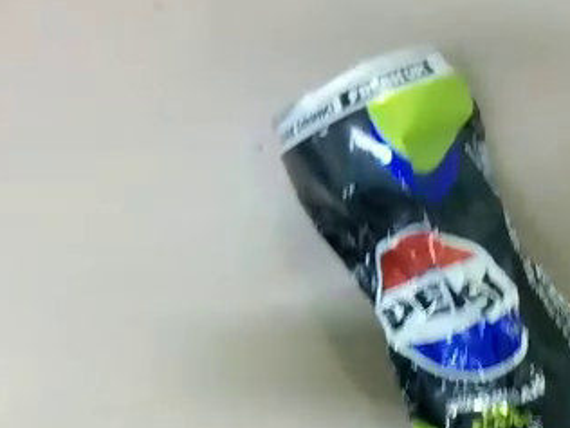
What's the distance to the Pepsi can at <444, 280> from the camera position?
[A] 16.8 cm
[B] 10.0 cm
[A]
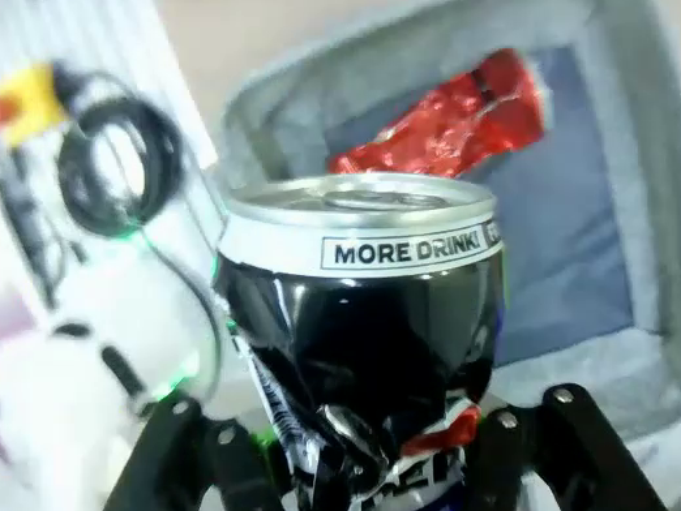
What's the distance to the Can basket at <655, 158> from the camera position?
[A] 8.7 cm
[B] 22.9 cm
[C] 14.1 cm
[B]
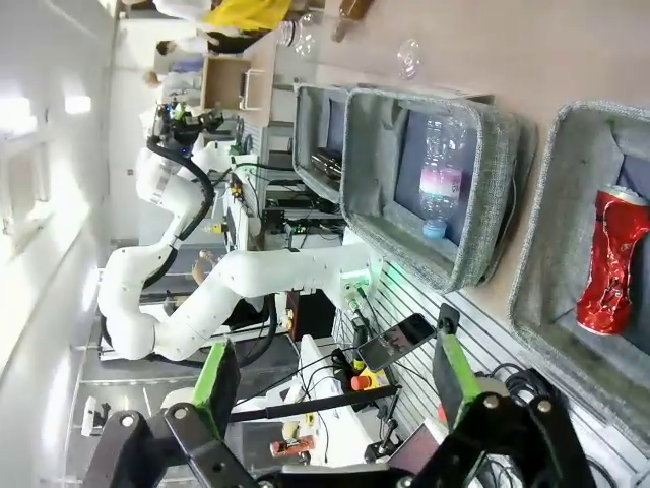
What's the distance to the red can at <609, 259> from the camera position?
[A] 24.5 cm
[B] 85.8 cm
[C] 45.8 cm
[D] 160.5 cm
[A]
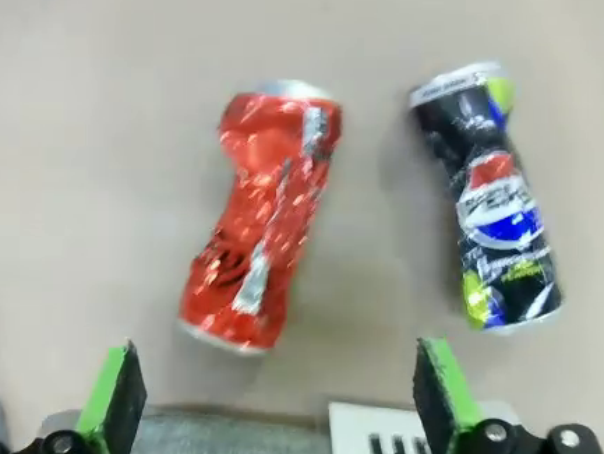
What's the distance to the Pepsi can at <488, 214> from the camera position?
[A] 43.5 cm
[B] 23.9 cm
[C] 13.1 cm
[B]
